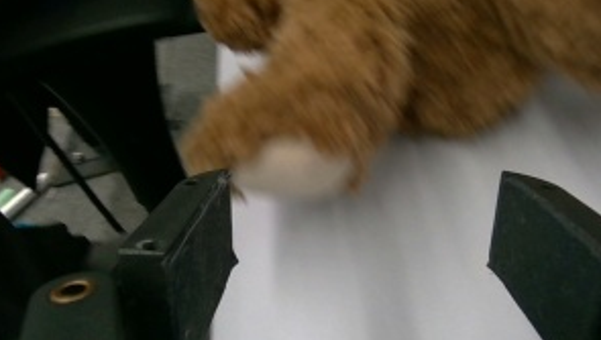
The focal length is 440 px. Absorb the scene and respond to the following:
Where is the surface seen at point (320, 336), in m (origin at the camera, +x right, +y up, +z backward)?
(0.009, -0.070, -0.186)

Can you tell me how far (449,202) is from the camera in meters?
0.21

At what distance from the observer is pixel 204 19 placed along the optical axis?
25.3 cm

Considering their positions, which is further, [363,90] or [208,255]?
[363,90]

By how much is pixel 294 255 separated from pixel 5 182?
57.27 inches

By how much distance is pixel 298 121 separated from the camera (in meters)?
0.17

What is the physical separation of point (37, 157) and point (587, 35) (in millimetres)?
1290

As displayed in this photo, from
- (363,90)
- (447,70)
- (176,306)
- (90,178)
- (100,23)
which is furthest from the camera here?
(90,178)

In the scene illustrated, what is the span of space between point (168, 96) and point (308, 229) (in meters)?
1.39

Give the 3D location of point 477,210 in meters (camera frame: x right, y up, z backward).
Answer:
(0.082, -0.019, -0.201)

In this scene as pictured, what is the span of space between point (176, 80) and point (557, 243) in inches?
62.17

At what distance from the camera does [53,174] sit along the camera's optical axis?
4.469ft

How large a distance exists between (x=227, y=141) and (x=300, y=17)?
0.07 meters

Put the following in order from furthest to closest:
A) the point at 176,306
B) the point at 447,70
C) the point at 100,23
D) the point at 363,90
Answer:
1. the point at 100,23
2. the point at 447,70
3. the point at 363,90
4. the point at 176,306

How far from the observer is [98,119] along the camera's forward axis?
0.43m

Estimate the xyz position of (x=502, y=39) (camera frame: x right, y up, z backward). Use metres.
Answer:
(0.092, 0.060, -0.197)

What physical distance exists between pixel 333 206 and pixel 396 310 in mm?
61

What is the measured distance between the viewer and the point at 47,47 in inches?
13.31

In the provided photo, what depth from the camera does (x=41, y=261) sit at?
0.889 feet

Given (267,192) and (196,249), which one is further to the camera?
(267,192)

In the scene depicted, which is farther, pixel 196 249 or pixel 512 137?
pixel 512 137

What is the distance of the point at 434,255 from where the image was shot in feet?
0.64

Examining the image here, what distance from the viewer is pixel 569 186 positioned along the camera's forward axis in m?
0.20
